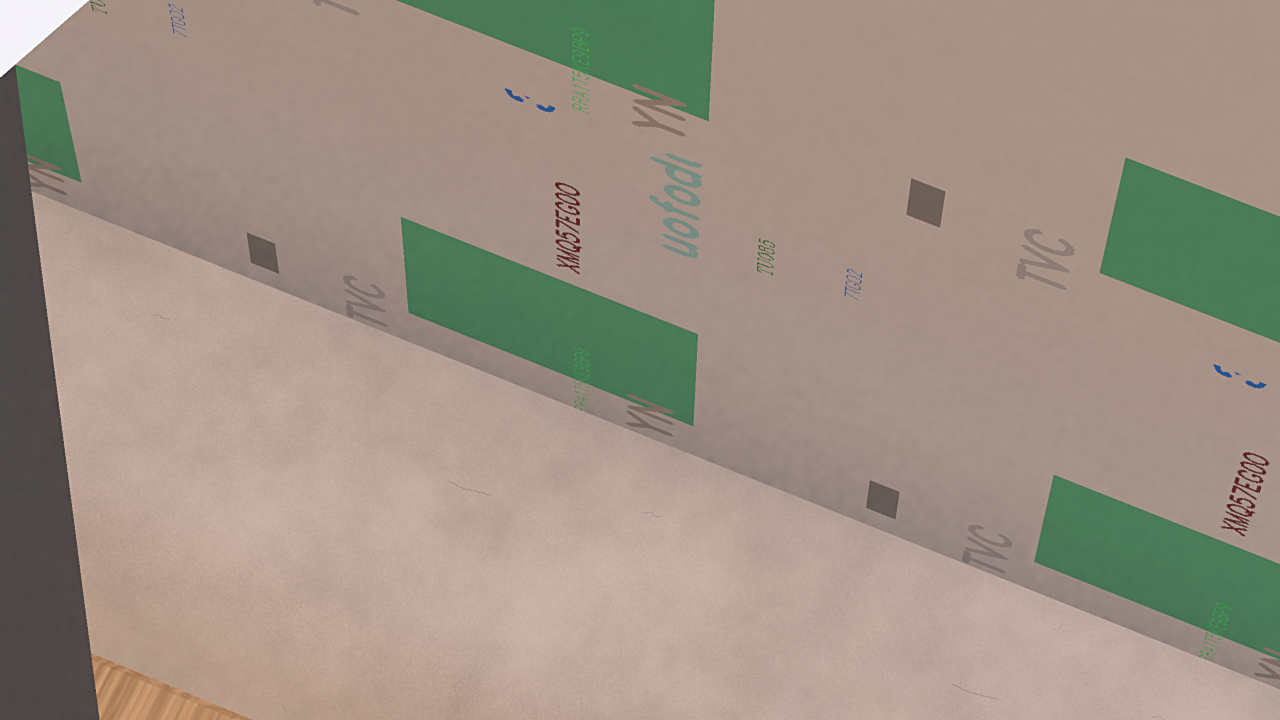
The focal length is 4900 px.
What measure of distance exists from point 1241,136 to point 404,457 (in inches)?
18.14

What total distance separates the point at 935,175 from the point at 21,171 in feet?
3.330

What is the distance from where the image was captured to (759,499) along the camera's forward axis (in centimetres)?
174.6

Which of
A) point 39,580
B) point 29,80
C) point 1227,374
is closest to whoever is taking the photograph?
point 39,580

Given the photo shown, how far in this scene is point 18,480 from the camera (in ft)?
1.676

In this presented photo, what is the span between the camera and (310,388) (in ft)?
5.779

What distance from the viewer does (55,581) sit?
1.809ft

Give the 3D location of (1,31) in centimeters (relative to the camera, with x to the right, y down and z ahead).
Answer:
(-5.0, -2.6, 38.1)

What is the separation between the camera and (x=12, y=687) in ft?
1.799

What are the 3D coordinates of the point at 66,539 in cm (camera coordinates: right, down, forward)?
(-6.5, 2.0, 55.4)

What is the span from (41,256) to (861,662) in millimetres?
334

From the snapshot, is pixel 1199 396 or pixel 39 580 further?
pixel 1199 396

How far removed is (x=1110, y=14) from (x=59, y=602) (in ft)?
2.702

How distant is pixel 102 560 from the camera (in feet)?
5.688

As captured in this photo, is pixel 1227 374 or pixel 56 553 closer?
pixel 56 553

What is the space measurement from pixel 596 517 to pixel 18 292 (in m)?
1.257

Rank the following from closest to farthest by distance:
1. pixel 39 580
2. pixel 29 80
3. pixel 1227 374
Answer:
pixel 39 580, pixel 1227 374, pixel 29 80

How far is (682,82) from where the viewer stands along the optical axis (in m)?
1.494

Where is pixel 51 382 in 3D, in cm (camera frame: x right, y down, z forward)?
(-6.2, 0.2, 52.0)

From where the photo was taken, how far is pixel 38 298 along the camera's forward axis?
0.501 metres

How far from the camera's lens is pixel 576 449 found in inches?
69.00

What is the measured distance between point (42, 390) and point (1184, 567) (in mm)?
1173

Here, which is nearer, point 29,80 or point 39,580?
point 39,580
